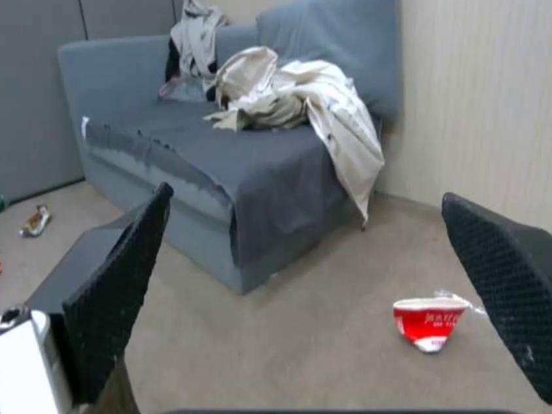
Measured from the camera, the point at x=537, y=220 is 99 centimetres away.
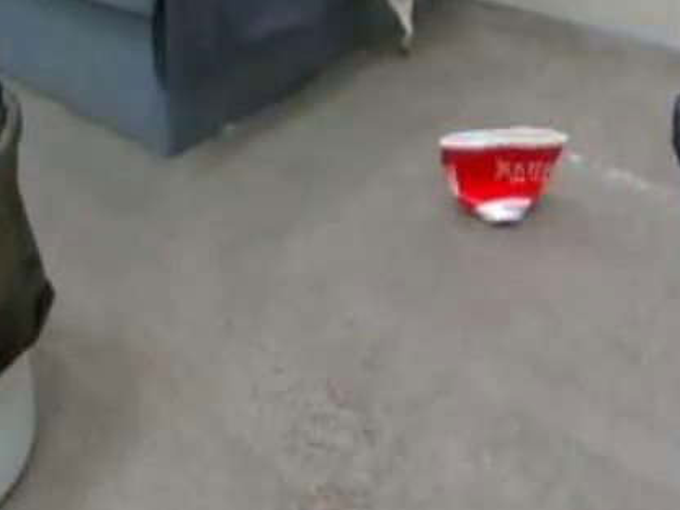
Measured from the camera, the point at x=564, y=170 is 113 centimetres away.
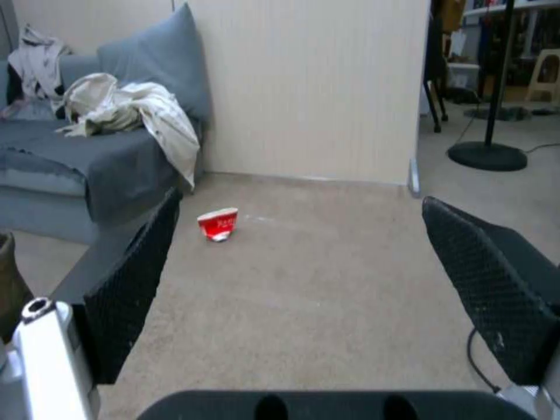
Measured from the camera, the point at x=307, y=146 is 153 centimetres away.
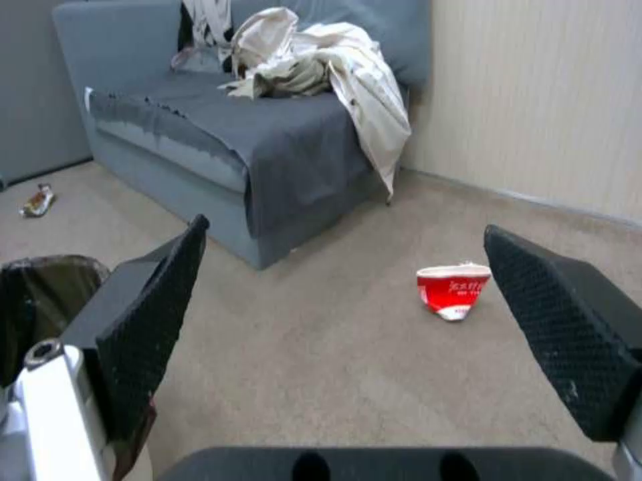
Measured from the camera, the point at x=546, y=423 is 50 centimetres away.
